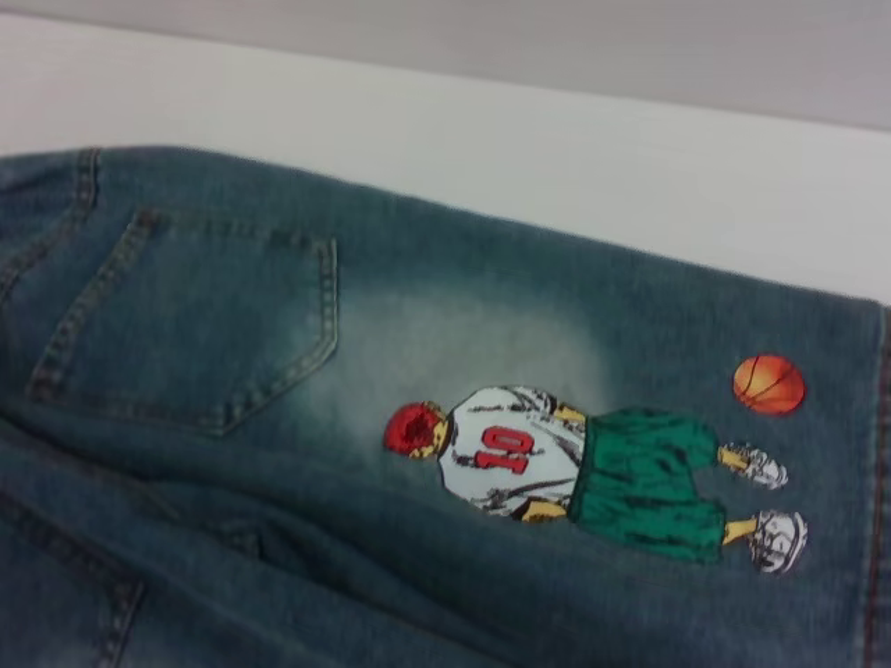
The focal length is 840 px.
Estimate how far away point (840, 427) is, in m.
0.327
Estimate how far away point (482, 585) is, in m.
0.310
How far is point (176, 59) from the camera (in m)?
0.523
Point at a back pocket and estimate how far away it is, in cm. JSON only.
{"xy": [205, 313], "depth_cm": 39.9}
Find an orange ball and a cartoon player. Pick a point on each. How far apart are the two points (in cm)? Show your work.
Orange ball: at (769, 383), depth ≈ 34.2 cm
Cartoon player: at (518, 452), depth ≈ 34.1 cm
Gap across the image ≈ 10.5 cm
Depth gap = 34.2 − 34.1 = 0.1 cm
Total distance = √(gap across the image² + depth gap²) = √(10.5² + 0.1²) = 10.5 cm
